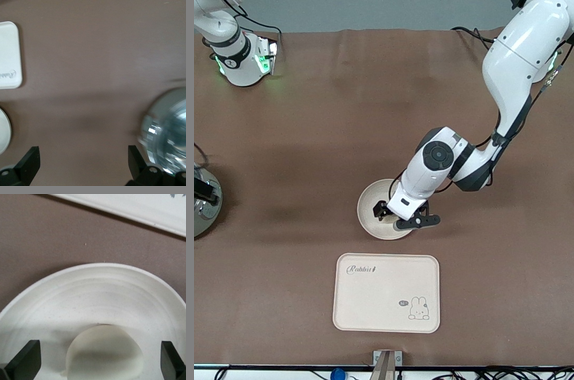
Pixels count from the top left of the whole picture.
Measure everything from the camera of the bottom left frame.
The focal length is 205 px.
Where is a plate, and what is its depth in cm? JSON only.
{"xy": [101, 290], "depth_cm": 18.2}
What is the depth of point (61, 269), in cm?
18.0
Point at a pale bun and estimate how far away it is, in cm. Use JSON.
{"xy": [104, 358], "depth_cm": 16.7}
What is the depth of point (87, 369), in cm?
16.2
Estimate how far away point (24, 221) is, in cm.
16.8
